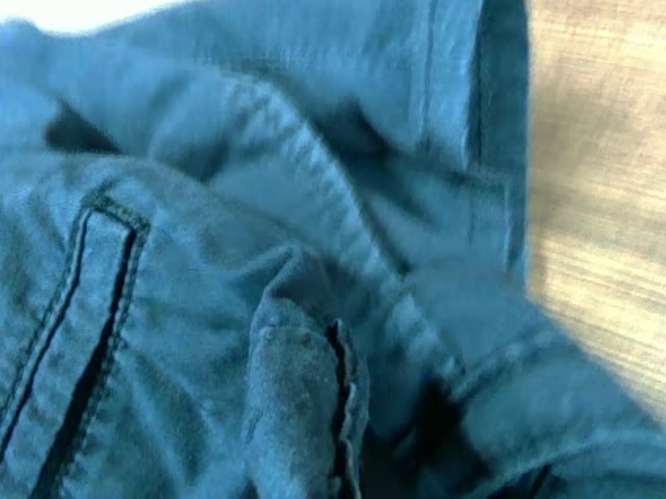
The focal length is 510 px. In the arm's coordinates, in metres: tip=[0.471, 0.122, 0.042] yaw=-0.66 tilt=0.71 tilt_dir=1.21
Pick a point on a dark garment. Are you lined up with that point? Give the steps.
Dark garment: pixel (180, 206)
Going straight down, the gripper lands at: (381, 420)
Error right in the picture ≈ -0.035 m
Error up in the picture ≈ 0.047 m
Picture right, in the arm's axes = (cos(yaw), sin(yaw)) = (cos(-0.66), sin(-0.66)) = (0.790, -0.613)
Picture up, in the arm's axes = (-sin(yaw), cos(yaw)) = (0.613, 0.790)
Move = error right × picture right + error up × picture up = -0.035 × (0.790, -0.613) + 0.047 × (0.613, 0.790) = (0.001, 0.059) m
Target = tip + move = (0.471, 0.122) + (0.001, 0.059) = (0.472, 0.181) m
Length of the move = √(0.001² + 0.059²) = 0.059 m
Lined up (within 0.02 m)? 0.059 ≥ 0.02, so no
